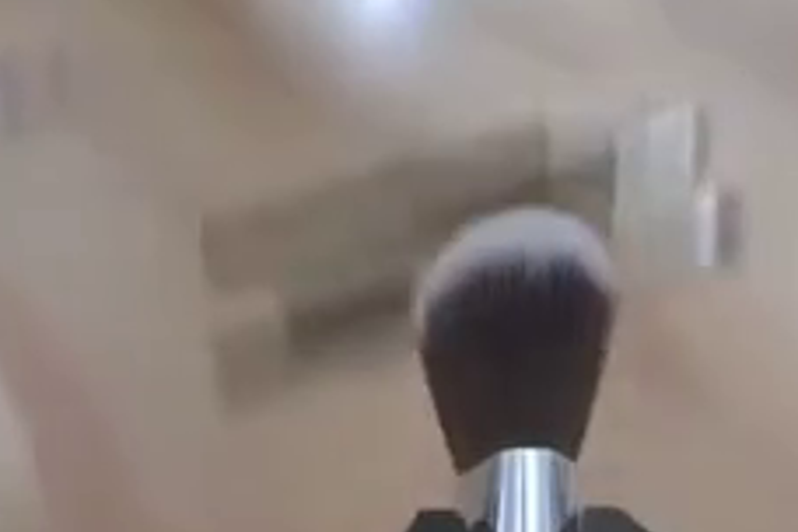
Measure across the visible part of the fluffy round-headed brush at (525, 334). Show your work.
Physical size ≈ 1.7 cm
Edge pixels: (422, 348), (609, 324)
Apparent size = √((609 - 422)² + (348 - 324)²) = 189 px
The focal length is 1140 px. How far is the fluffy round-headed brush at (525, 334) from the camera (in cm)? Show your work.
Depth = focal length · physical size / apparent size = 1140 · 1.7 / 189 = 10.3 cm
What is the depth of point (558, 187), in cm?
32.9
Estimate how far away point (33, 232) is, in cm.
34.1
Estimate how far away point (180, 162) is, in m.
0.364
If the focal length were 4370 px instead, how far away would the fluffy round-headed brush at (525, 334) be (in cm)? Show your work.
Depth = focal length · physical size / apparent size = 4370 · 1.7 / 189 = 39.3 cm
